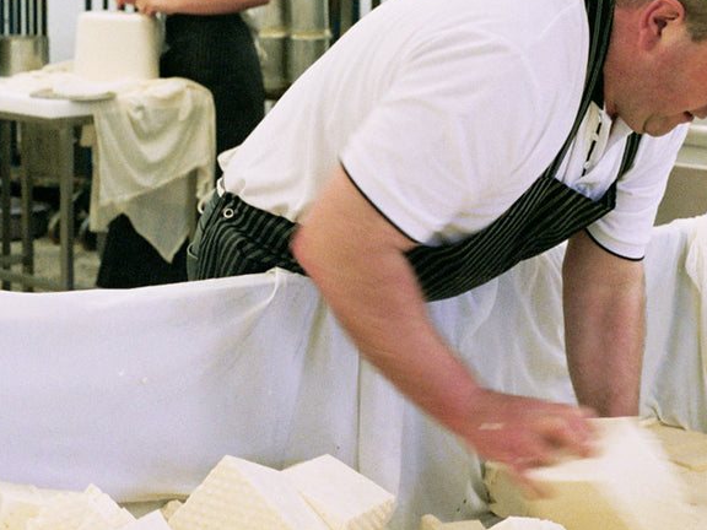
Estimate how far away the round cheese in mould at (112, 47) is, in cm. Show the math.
Edge pixels: (74, 46), (160, 46)
Physical size ≈ 25.4 cm
Size in the image = 160 - 74 = 86 px
Focal length ≈ 1460 px
Depth = focal length * physical size / size in the image = 1460 * 25.4 / 86 = 431.2 cm
